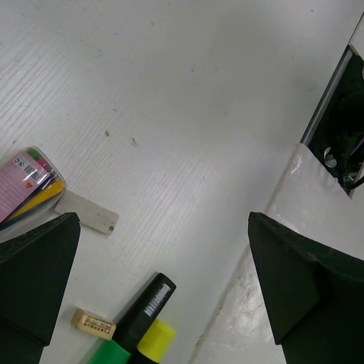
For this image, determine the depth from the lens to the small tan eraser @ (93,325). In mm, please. roughly 244 mm
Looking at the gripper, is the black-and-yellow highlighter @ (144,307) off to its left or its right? left
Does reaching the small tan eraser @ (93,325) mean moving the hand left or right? left
